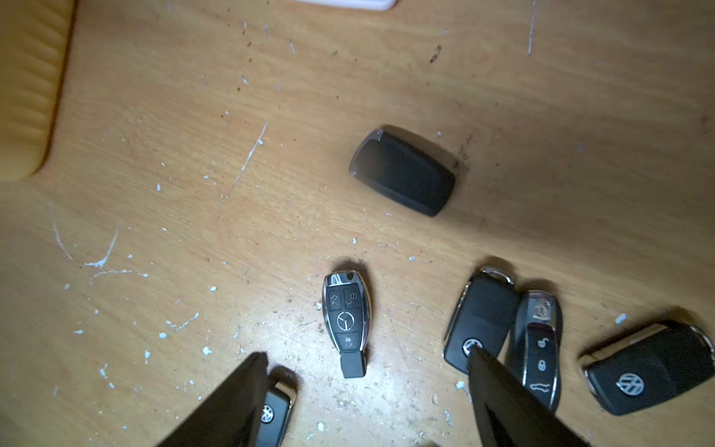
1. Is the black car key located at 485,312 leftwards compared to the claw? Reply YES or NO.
NO
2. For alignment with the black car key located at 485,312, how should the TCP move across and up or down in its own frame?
right: 8.0cm, down: 3.5cm
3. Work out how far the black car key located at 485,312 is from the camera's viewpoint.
16.4cm
